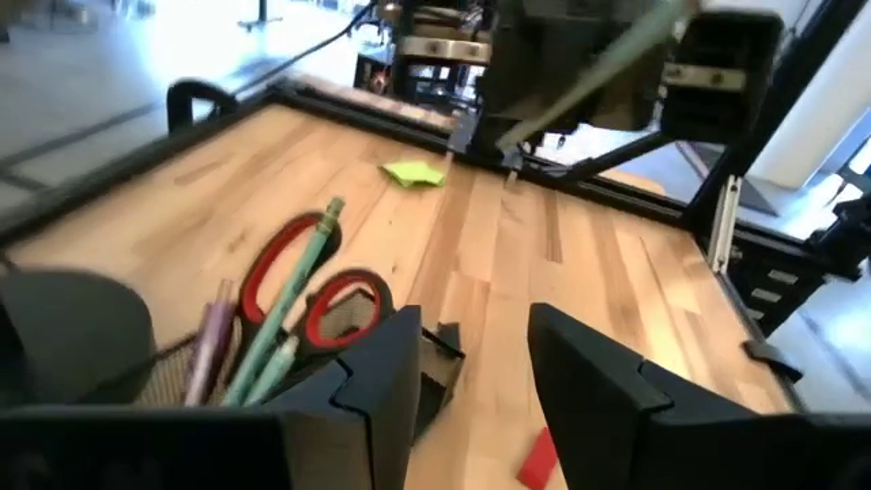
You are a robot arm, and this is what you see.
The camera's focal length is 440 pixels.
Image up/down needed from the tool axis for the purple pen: down
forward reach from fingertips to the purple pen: 91 millimeters
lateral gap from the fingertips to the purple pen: 119 millimeters to the left
